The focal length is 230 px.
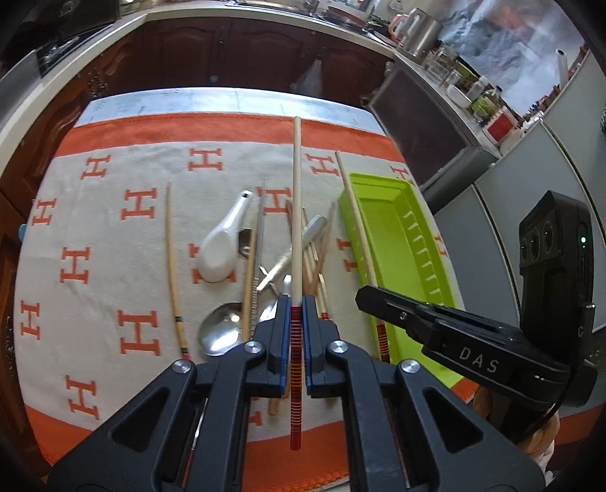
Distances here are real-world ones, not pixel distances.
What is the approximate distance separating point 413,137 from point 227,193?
2.661 feet

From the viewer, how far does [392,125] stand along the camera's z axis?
0.87 meters

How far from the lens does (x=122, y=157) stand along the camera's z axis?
250 millimetres

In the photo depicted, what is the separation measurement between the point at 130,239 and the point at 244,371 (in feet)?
0.74

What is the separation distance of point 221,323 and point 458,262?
2.393ft

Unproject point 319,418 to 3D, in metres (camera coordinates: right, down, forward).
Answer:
(0.023, 0.187, 0.187)

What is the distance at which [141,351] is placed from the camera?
6.64 inches

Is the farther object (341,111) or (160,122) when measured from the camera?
(341,111)

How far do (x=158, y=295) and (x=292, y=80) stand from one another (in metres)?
1.03

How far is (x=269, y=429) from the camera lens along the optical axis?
0.17m

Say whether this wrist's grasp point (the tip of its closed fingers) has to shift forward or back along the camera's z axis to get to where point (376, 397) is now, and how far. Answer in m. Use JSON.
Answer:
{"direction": "back", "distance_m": 0.074}

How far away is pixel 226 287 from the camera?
22.6cm

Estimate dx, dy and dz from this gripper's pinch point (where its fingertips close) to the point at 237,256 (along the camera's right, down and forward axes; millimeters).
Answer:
(-63, -15, 112)

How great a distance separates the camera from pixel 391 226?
333 mm

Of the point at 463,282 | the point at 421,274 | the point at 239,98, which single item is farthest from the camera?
the point at 463,282

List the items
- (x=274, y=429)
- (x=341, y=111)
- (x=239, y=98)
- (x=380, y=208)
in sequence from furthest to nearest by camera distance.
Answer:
(x=341, y=111) → (x=239, y=98) → (x=380, y=208) → (x=274, y=429)

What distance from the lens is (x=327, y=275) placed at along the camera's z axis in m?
0.27

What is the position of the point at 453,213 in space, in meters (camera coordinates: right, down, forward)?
(0.522, -0.082, 0.646)

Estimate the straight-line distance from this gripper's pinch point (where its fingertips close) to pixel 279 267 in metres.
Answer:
0.12

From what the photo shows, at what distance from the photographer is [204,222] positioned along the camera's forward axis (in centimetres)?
25.0

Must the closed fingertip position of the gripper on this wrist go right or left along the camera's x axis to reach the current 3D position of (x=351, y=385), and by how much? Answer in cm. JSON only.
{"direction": "right", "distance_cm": 1.8}

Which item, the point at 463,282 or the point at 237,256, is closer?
the point at 237,256

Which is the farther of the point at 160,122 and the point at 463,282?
the point at 463,282

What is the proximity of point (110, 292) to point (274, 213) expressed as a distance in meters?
0.21

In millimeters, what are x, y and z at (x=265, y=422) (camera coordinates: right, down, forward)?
(-31, 180, 173)

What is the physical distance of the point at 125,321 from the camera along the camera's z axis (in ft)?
0.57

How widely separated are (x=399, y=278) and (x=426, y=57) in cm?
118.0
